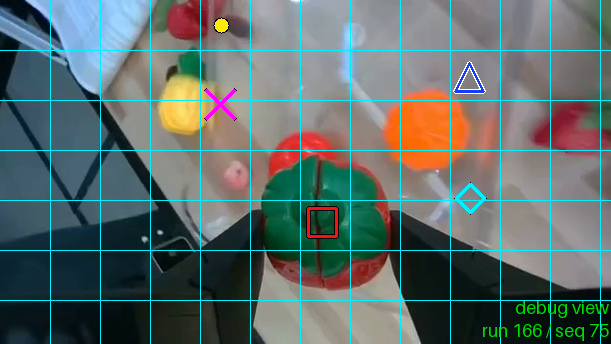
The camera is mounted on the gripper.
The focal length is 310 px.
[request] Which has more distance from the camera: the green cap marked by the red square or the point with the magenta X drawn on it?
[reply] point with the magenta X drawn on it
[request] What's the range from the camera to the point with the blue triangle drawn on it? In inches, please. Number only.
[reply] 8.2
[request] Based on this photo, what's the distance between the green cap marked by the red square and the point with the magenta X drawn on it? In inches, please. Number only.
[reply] 9.6
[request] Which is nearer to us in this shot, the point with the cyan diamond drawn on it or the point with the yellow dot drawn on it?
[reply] point with the cyan diamond drawn on it
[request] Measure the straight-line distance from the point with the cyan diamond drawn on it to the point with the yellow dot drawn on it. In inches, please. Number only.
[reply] 10.3
